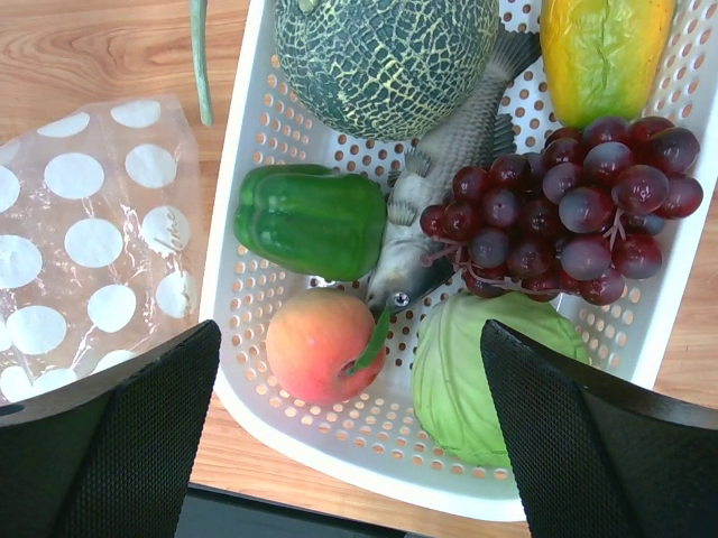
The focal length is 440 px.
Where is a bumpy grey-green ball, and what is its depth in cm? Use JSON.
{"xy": [379, 67], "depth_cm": 19.8}
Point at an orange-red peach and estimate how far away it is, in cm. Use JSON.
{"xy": [320, 330], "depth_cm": 25.1}
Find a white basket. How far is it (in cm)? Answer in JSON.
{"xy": [367, 442], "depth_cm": 25.9}
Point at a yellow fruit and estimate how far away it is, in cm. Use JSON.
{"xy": [601, 45], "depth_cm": 22.0}
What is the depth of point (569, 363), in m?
0.099
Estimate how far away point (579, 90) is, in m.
0.232
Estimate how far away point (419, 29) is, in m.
0.190
